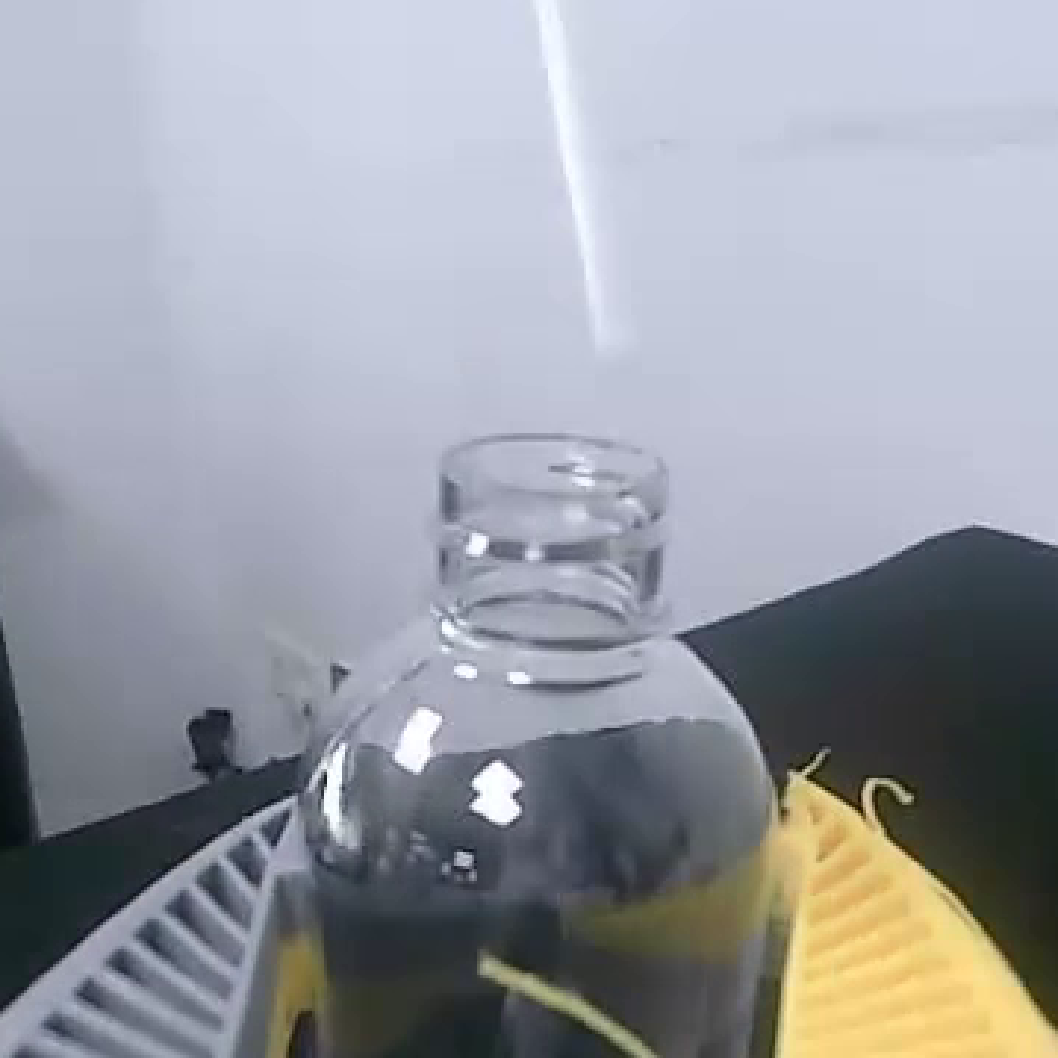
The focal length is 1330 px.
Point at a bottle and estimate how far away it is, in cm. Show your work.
Pixel: (537, 788)
Endpoints: (313, 876), (764, 876)
Size in the image = 764 − 313 = 451 px
True size ≈ 3.8 cm
Distance from the camera = focal length × true size ÷ size in the image = 1330 × 3.8 ÷ 451 = 11.2 cm
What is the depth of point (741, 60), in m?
0.871
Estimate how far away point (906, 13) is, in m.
0.774
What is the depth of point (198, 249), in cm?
148.1
